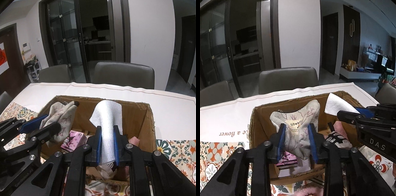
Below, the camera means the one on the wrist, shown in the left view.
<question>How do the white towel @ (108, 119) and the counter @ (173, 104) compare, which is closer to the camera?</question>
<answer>The white towel.</answer>
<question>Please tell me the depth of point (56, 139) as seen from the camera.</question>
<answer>12.3 centimetres.</answer>
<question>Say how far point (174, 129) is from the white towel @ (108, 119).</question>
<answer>30.3 centimetres.</answer>
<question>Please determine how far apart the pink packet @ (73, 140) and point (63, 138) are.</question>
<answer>12.2 centimetres.</answer>
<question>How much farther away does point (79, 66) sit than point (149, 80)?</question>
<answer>119.5 centimetres.</answer>
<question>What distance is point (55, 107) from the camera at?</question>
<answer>16.7 centimetres.</answer>
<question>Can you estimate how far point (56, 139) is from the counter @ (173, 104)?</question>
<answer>47.0 centimetres.</answer>
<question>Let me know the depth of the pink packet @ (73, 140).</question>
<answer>23.5 centimetres.</answer>
